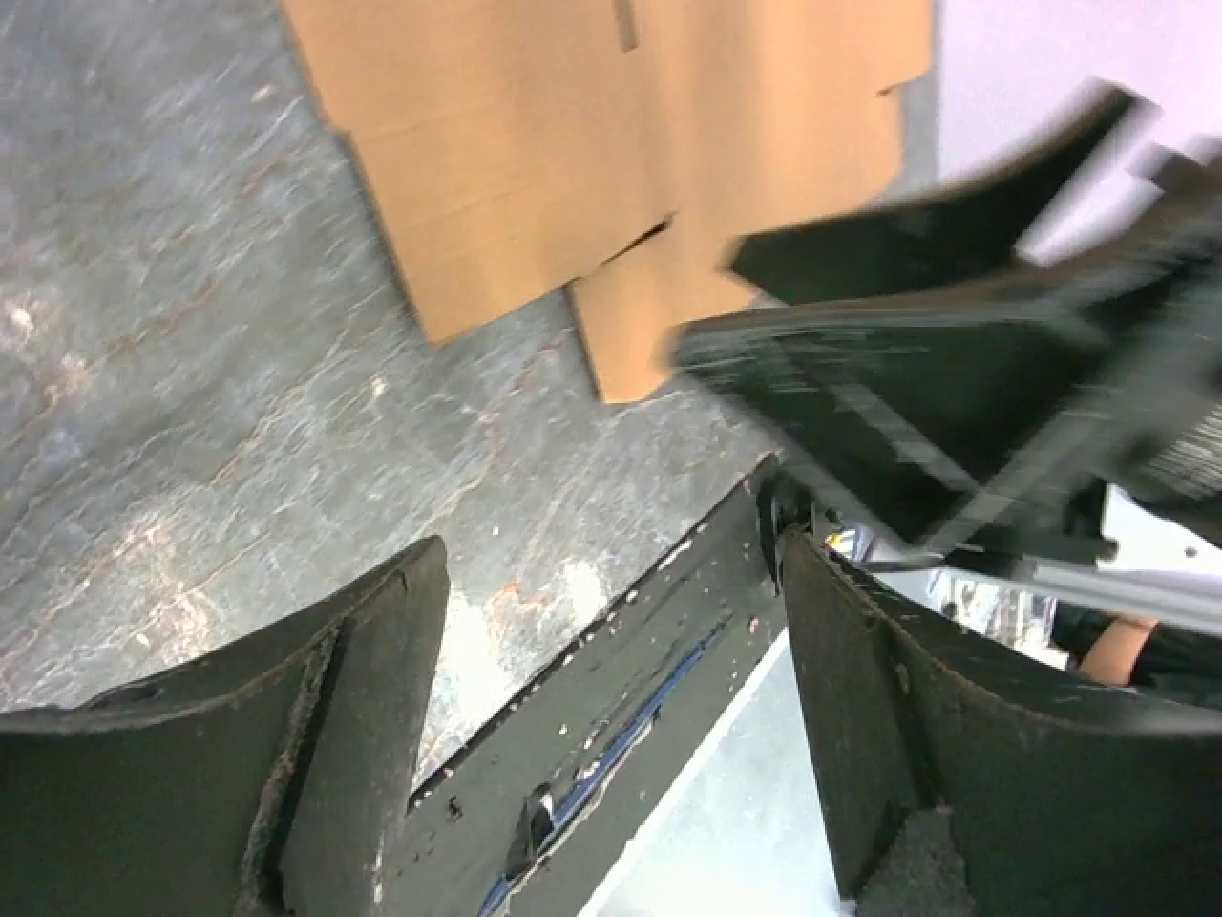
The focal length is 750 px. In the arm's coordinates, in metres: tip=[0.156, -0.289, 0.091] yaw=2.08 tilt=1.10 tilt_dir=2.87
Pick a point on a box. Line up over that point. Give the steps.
Box: pixel (587, 144)
Going straight down, the gripper lands at: (348, 500)
Gap right in the image ≈ 0.098 m
Gap up in the image ≈ 0.106 m
Image right, in the arm's axes = (cos(yaw), sin(yaw)) = (cos(2.08), sin(2.08)) = (-0.487, 0.873)
Image up, in the arm's axes = (-sin(yaw), cos(yaw)) = (-0.873, -0.487)
Move = gap right × image right + gap up × image up = 0.098 × (-0.487, 0.873) + 0.106 × (-0.873, -0.487) = (-0.140, 0.034) m
Target = tip + move = (0.156, -0.289) + (-0.140, 0.034) = (0.016, -0.255) m
Length of the move = √((-0.140)² + 0.034²) = 0.144 m
Lined up to begin with (within 0.02 m)? 0.144 ≥ 0.02, so no
